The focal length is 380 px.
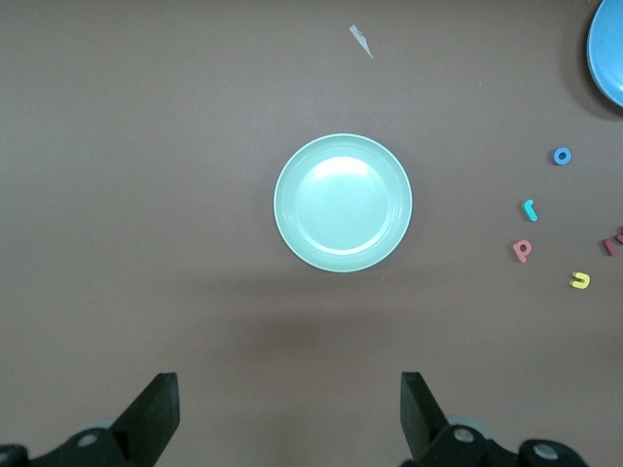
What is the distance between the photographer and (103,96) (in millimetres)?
546

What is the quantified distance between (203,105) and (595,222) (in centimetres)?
61.3

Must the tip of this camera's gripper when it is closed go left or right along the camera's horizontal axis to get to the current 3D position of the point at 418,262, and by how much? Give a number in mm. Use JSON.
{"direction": "right", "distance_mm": 169}

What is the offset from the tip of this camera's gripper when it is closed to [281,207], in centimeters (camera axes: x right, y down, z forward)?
(-3.7, -10.6, 38.5)

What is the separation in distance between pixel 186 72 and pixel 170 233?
0.779ft

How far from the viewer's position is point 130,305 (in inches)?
23.04

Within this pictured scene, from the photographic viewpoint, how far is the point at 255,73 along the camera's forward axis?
1.779 feet

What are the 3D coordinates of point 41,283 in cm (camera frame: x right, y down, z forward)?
(-42.5, 7.1, 58.1)

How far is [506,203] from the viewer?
566 mm

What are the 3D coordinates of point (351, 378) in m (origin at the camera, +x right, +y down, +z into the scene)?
(0.059, 0.225, 0.599)

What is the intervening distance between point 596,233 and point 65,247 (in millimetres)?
812

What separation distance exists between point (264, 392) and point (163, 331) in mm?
188

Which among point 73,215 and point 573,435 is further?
point 573,435

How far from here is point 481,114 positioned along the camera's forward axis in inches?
21.62

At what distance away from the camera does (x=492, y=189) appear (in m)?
0.56

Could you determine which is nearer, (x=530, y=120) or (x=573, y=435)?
(x=530, y=120)

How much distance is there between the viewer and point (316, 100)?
1.794 feet

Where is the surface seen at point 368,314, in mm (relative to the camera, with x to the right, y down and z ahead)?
(84, 120, 587)

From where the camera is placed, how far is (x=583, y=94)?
545mm

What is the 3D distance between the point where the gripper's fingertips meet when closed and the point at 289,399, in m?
0.48

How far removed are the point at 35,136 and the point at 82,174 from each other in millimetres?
86

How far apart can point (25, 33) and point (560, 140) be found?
78.9 centimetres

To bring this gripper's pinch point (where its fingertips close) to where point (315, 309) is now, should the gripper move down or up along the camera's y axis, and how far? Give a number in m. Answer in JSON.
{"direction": "down", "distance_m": 0.050}

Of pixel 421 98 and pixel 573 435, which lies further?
pixel 573 435

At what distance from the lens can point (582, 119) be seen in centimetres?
55.0
